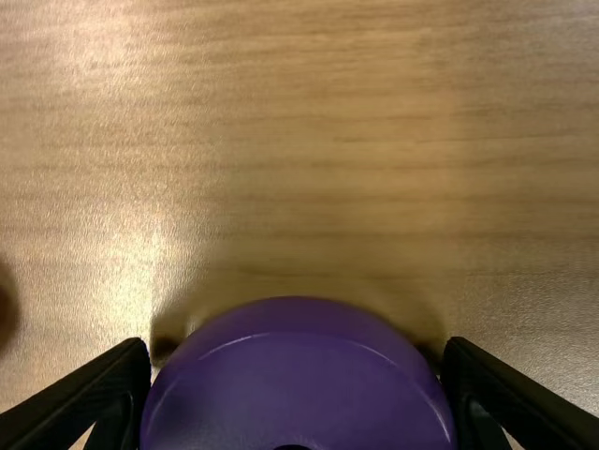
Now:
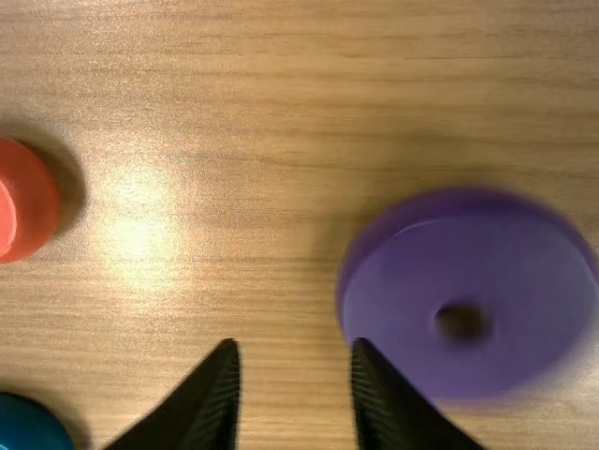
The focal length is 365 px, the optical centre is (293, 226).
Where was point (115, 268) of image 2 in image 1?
hidden
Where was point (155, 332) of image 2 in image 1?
out of view
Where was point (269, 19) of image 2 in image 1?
[246, 101]
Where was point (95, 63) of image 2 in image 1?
[38, 158]
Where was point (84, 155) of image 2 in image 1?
[20, 267]
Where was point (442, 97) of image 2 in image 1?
[466, 186]
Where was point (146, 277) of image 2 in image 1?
hidden
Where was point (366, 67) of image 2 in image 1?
[368, 152]
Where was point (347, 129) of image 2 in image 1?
[349, 228]
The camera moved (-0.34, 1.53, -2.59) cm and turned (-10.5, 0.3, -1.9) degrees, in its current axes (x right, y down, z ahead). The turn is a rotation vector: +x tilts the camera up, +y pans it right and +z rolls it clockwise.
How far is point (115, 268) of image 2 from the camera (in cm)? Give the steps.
In image 1: hidden, so can't triangulate
Estimated depth ≈ 13.9 cm
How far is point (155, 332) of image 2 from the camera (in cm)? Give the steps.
In image 1: out of view, so can't triangulate
Estimated depth ≈ 14.7 cm
